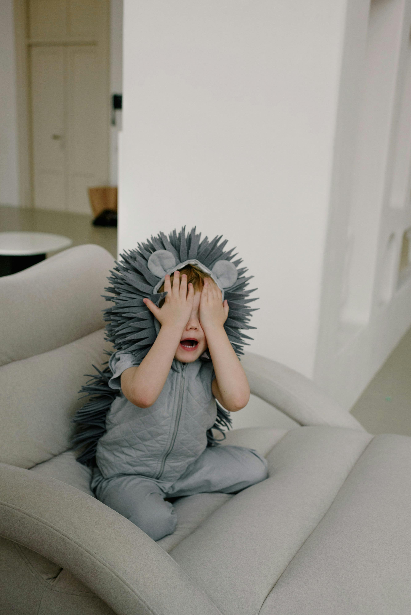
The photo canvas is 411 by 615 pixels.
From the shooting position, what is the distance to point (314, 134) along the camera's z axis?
159 cm

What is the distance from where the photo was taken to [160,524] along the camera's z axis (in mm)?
1025

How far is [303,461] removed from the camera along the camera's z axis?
4.03ft

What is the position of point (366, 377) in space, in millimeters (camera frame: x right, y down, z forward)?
(800, 350, 2662)

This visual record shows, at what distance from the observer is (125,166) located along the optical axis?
1.89m

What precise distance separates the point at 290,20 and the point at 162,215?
0.72 metres

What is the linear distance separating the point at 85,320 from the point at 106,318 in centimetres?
22

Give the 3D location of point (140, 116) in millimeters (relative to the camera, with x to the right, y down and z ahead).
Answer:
(-223, -652, 1821)

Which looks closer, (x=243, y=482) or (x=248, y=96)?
(x=243, y=482)

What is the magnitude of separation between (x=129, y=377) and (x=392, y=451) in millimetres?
647

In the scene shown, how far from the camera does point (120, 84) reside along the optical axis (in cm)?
678

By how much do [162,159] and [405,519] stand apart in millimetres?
1331

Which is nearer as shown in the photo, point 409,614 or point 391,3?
point 409,614

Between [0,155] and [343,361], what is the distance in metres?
7.40

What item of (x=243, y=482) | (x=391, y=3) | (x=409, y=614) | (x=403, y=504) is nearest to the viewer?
(x=409, y=614)

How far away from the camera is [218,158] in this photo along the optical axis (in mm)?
1731

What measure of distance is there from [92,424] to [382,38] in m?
1.86

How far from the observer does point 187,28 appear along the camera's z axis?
66.4 inches

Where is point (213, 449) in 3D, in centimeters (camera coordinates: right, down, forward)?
(2, 34, 128)

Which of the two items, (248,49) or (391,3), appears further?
(391,3)

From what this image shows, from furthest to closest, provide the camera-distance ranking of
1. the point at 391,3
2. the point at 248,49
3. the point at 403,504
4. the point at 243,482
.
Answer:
the point at 391,3, the point at 248,49, the point at 243,482, the point at 403,504

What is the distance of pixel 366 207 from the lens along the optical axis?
7.61 feet

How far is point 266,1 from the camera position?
1.57 metres
